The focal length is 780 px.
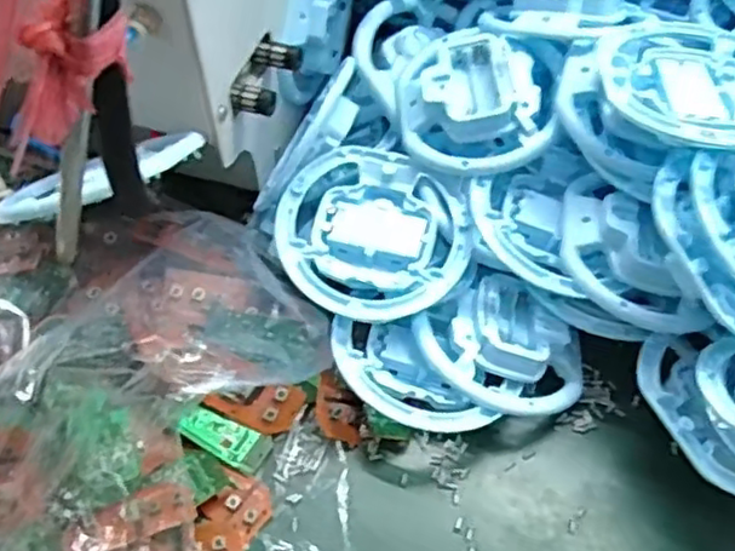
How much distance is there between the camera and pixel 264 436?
0.422m

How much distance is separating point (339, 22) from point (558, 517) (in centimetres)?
33.9

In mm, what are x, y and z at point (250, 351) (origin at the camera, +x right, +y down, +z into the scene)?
(-64, 42, 427)

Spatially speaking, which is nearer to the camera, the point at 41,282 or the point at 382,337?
the point at 41,282

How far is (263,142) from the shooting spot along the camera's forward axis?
0.494m

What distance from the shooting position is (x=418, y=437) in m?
0.425

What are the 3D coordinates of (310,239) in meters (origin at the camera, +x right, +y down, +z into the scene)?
(-0.032, -0.020, 0.434)

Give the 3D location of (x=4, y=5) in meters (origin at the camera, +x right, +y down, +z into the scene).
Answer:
(-0.101, -0.075, 0.219)

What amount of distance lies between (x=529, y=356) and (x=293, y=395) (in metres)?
0.130

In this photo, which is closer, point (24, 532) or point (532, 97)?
point (24, 532)

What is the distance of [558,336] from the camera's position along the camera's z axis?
42.8cm

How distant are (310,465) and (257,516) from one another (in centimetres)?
3.8

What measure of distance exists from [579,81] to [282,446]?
0.256m

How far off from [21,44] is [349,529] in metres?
0.268

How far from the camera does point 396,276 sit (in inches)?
16.75

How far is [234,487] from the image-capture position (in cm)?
40.4

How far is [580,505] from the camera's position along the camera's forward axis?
402 millimetres

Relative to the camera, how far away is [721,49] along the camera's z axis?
41.1cm

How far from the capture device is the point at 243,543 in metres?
0.387

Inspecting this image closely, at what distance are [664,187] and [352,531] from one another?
0.229m
